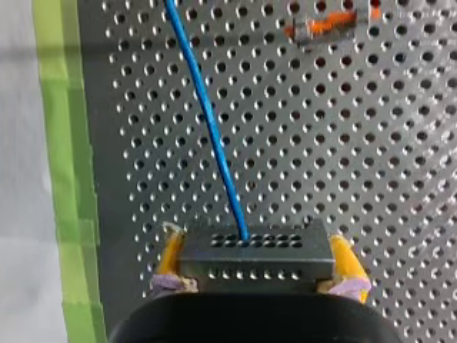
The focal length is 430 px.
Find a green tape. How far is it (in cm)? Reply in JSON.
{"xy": [70, 206], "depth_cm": 40.7}
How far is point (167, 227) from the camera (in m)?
0.40
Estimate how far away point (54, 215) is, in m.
0.41
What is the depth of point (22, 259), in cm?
43.5
